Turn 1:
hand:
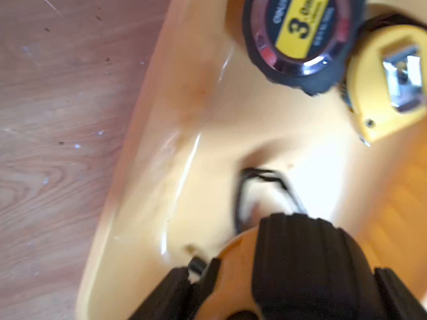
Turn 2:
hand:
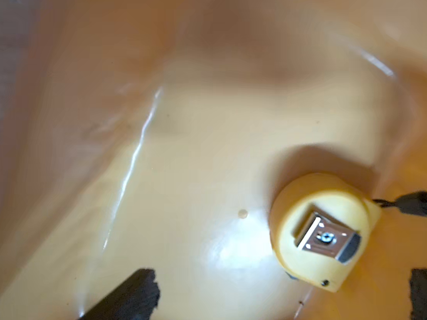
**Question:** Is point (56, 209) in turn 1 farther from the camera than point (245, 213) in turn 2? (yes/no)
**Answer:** yes

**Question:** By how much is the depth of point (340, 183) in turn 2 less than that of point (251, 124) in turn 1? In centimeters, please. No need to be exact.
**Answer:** 3 centimetres

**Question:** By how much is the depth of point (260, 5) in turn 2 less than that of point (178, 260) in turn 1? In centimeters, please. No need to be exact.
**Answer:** 9 centimetres

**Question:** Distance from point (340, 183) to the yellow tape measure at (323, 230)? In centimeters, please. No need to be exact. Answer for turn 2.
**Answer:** 3 centimetres

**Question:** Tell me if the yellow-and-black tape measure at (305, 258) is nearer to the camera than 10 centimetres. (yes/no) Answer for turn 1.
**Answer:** yes

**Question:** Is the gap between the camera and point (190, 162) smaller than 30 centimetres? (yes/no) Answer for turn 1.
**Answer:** yes

